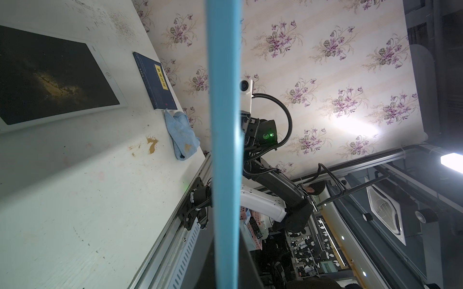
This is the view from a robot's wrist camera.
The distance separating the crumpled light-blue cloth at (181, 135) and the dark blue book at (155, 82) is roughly 19.6 centimetres.
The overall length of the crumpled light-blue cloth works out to 16.9 centimetres.
